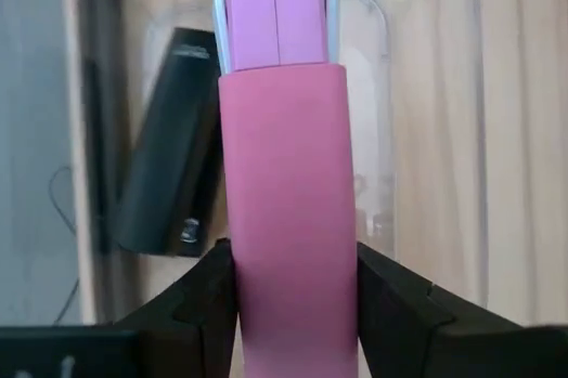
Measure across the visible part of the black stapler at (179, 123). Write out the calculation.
Actual span ≈ 10.9 cm
Endpoints: (154, 255), (198, 30)
Apparent span = sqrt((198 - 154)^2 + (255 - 30)^2) = 229 px
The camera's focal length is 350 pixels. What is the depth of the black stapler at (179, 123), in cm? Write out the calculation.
Distance from the camera = focal length * actual span / apparent span = 350 * 10.9 / 229 = 16.7 cm
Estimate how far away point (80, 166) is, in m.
0.20
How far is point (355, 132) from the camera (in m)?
0.19
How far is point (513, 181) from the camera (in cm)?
18.2
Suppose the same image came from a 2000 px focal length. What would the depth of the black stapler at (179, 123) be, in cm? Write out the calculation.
Distance from the camera = focal length * actual span / apparent span = 2000 * 10.9 / 229 = 95.2 cm
